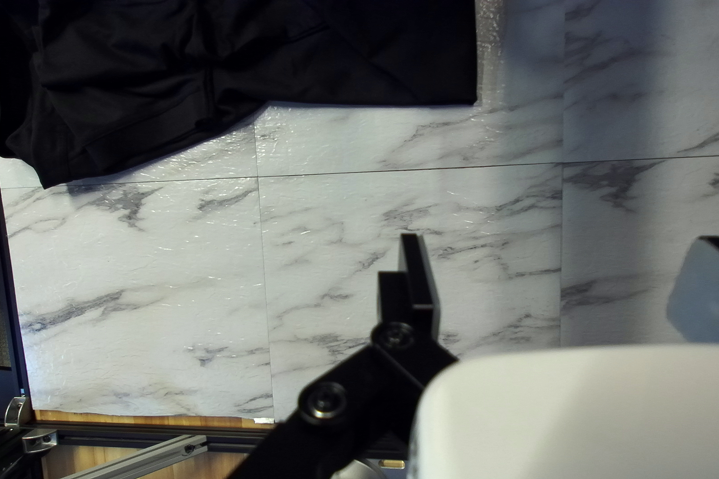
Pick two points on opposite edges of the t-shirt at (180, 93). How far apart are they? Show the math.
Actual size ≈ 48.6 cm
Endpoints: (1, 93), (476, 93)
Size in the image = 476 - 1 = 475 px
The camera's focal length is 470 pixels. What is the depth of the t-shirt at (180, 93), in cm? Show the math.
Distance from the camera = focal length · actual size / size in the image = 470 · 48.6 / 475 = 48.1 cm
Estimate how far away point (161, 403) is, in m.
0.54
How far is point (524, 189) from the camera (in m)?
0.46
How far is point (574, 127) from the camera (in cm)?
44.7
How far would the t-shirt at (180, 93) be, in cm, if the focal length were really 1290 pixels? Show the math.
Distance from the camera = focal length · actual size / size in the image = 1290 · 48.6 / 475 = 132.0 cm
